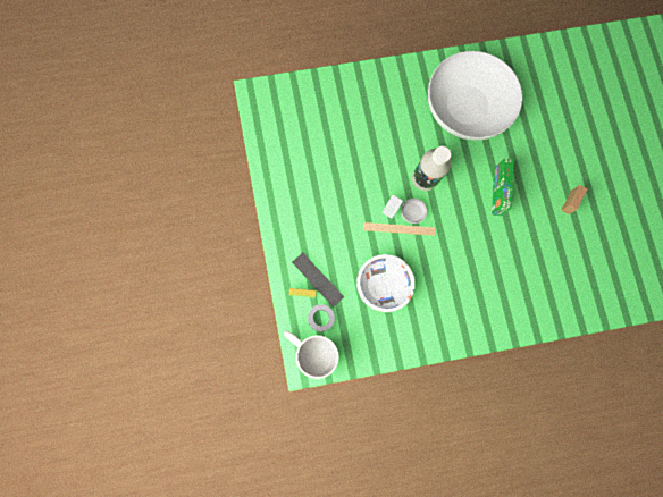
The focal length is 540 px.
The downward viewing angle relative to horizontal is 76°.
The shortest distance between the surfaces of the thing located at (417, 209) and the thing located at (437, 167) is 27 mm.
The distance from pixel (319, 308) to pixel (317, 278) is 61 mm.
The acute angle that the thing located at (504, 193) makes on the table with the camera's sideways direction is 84°.
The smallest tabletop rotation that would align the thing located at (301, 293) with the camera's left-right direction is 5°.
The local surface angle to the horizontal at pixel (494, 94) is 22°.
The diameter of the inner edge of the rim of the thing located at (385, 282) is 99 mm.
